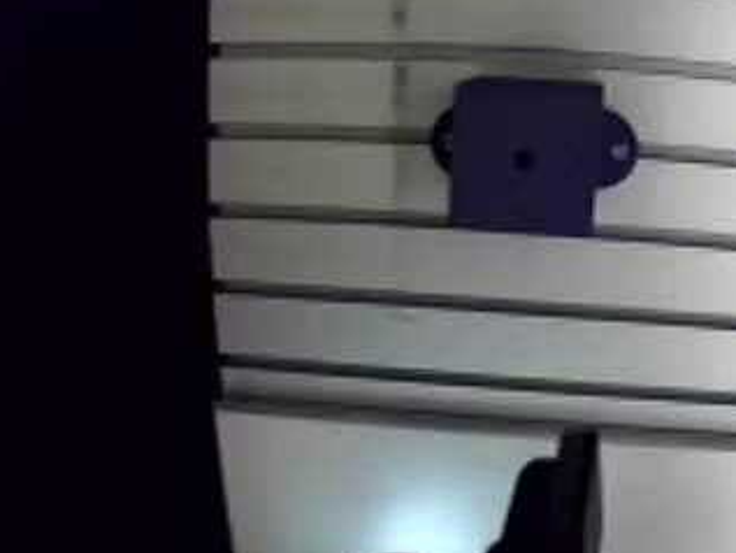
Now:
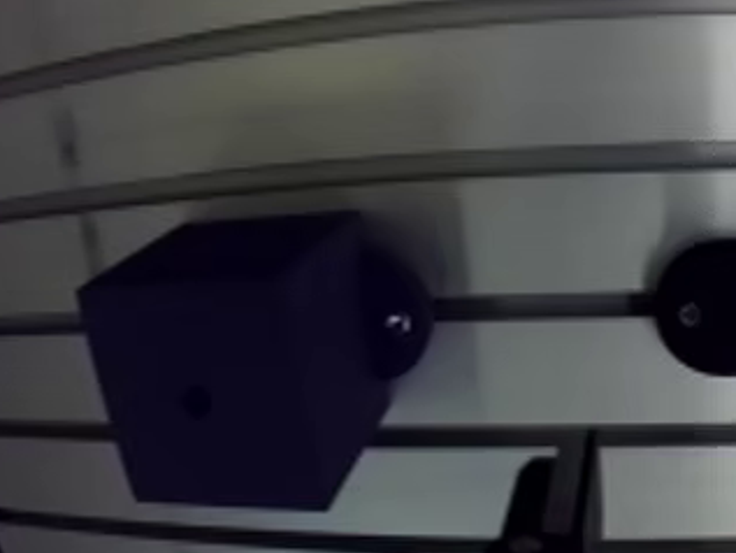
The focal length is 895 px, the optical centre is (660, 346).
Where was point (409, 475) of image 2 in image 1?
[592, 259]
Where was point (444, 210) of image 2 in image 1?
[650, 92]
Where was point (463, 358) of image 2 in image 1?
[646, 183]
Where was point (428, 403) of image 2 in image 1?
[616, 210]
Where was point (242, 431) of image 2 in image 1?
[547, 182]
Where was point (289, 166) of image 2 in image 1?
[558, 51]
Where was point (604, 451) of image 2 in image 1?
[721, 253]
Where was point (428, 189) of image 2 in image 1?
[646, 78]
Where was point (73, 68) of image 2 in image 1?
out of view
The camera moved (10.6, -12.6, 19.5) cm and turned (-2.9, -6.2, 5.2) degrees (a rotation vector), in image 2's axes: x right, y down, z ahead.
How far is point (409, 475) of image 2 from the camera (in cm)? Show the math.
Same point in image 1: (592, 259)
Lens distortion: too large to triangulate
Depth by eye: about 32.9 cm
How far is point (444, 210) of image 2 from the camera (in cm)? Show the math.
Same point in image 1: (650, 92)
Lens distortion: small
Corrected for the turn = (650, 92) rotated by (2.9, 6.2, -5.2) degrees = (722, 39)
Disparity in x = 722 - 444 = 278 px
Pixels from centre = 722 - 660 = 62 px
Depth = (focal length * move right - pixels from centre * move ahead) / disparity = (895 * 10.6 - 62 * 19.5) / 278 = (9487 - 1209) / 278 = 8278 / 278 = 29.8 cm
